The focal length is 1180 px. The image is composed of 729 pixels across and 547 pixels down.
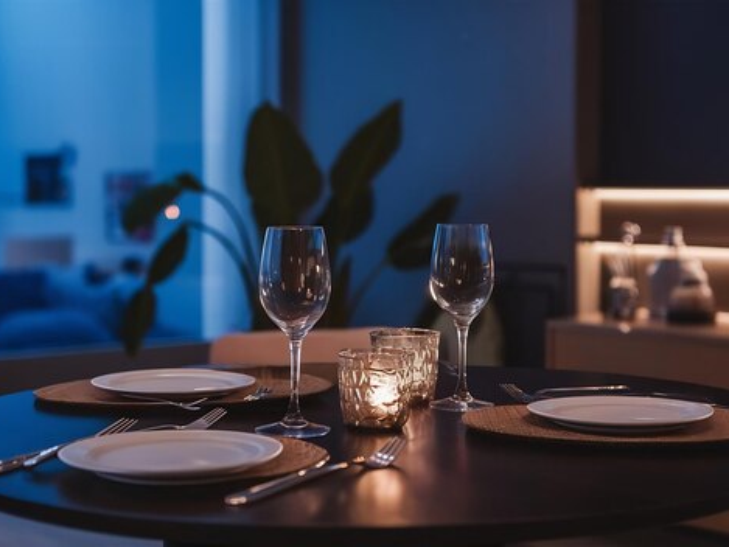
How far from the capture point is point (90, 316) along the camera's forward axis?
476cm

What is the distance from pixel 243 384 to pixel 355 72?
3502 millimetres

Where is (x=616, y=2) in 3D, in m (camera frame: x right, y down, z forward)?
(0.81, -0.87, 3.78)

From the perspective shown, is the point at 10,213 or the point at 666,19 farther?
the point at 10,213

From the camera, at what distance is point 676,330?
10.3 ft

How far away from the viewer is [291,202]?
14.4ft

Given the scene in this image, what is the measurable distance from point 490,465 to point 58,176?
3.72 metres

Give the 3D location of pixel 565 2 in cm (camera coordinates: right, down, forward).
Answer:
(69, -94, 408)

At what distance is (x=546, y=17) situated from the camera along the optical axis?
13.6ft

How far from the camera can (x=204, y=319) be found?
200 inches

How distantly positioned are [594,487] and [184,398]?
2.13ft

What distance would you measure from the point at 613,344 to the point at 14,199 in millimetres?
2407

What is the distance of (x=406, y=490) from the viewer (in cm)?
109

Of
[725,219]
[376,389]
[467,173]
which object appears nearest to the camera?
[376,389]

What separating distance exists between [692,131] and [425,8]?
55.2 inches

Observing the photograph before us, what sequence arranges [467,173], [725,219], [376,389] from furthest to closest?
[467,173]
[725,219]
[376,389]

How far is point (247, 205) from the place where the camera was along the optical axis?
5.21 metres

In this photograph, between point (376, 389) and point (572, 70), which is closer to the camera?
point (376, 389)

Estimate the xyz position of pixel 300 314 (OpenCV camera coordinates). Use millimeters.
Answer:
(-72, 47, 1337)

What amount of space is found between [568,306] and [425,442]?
8.70ft

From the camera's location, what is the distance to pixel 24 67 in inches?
178

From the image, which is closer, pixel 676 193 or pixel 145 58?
pixel 676 193

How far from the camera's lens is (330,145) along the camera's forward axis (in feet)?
16.8
